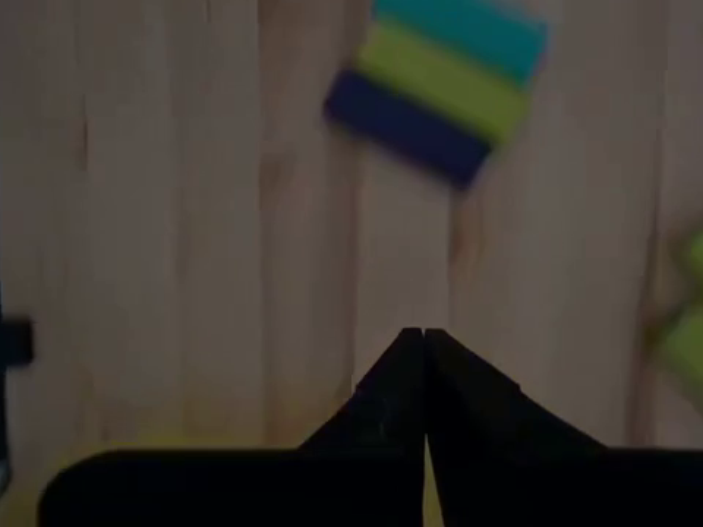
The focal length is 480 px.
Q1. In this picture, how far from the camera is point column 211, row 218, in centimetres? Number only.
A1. 24.5

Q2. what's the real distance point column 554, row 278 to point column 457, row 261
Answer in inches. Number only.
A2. 1.8

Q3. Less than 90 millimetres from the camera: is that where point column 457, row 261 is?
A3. no

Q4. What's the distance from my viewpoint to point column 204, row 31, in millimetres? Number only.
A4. 240

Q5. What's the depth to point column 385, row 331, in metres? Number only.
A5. 0.231

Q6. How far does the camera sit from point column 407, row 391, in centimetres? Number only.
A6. 7.2

